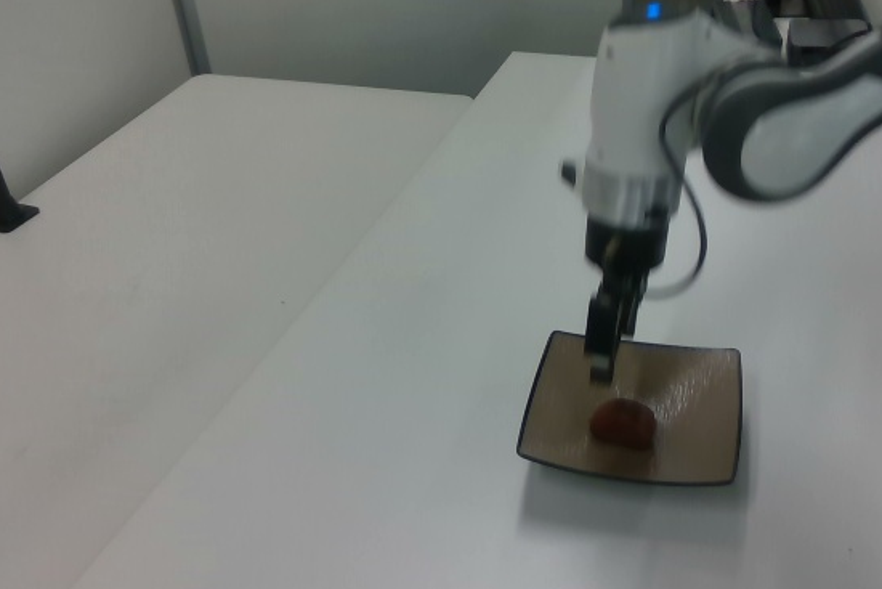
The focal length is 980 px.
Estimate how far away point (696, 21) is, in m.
0.782
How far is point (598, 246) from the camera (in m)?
0.886
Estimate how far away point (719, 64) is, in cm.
80.1
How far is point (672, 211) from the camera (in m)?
0.862
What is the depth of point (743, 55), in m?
0.791
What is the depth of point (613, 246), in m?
0.876
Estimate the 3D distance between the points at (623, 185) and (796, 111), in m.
0.165
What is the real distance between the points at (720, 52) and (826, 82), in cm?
11.1
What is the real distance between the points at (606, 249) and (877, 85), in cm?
26.3
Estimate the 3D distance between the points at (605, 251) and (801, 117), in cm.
22.1
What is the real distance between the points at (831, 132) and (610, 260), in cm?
22.9
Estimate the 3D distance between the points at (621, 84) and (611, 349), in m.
0.237
